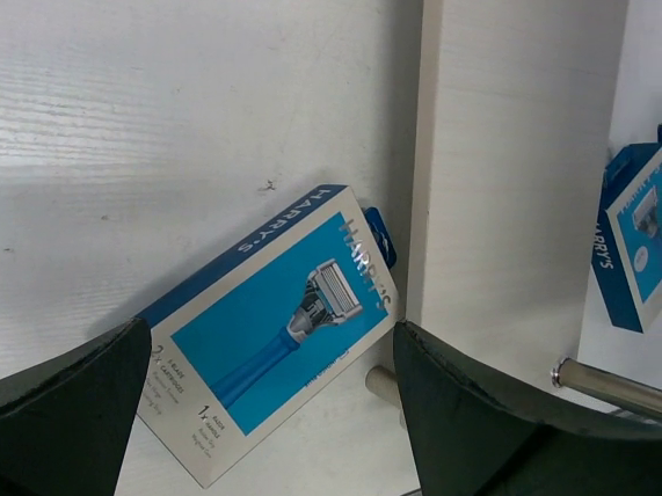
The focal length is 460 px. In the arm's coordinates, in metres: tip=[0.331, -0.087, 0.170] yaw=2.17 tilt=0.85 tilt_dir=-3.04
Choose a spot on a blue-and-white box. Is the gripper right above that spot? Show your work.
Blue-and-white box: at (253, 334)
Spot straight below the gripper: (164, 266)
Error right in the image ≈ 0.047 m
Error up in the image ≈ -0.042 m
Image right, in the arm's axes = (cos(yaw), sin(yaw)) = (cos(2.17), sin(2.17)) = (-0.564, 0.826)
Image up, in the arm's axes = (-sin(yaw), cos(yaw)) = (-0.826, -0.564)
Move = error right * image right + error up * image up = 0.047 * (-0.564, 0.826) + (-0.042) * (-0.826, -0.564) = (0.008, 0.063) m
New position = tip + move = (0.331, -0.087) + (0.008, 0.063) = (0.339, -0.024) m
Distance to move = sqrt(0.008^2 + 0.063^2) = 0.064 m
Lined up (within 0.02 m)? 0.064 >= 0.02, so no
